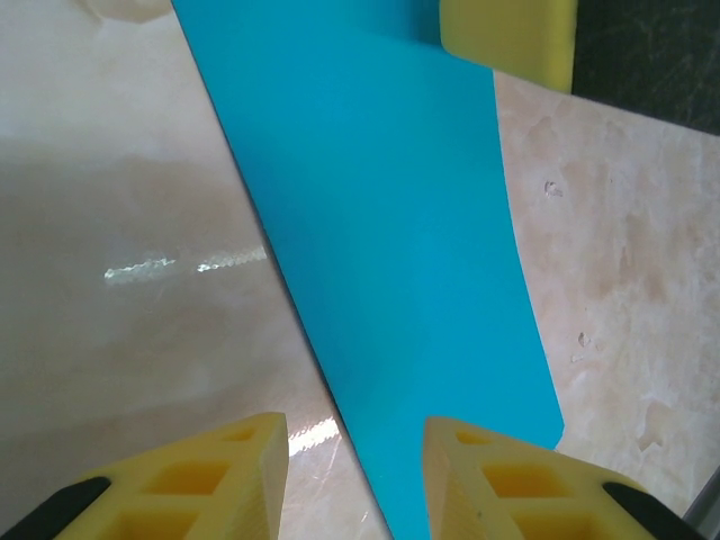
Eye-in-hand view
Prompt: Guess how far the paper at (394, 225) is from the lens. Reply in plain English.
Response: The distance between the lens and the paper at (394, 225) is 0.14 meters.

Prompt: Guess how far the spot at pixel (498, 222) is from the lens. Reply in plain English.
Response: The distance between the lens and the spot at pixel (498, 222) is 0.17 meters.

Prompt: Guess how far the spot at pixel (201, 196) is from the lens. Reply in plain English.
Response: The distance between the lens and the spot at pixel (201, 196) is 0.10 meters.

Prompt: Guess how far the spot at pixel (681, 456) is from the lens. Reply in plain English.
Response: The distance between the lens and the spot at pixel (681, 456) is 0.28 meters.

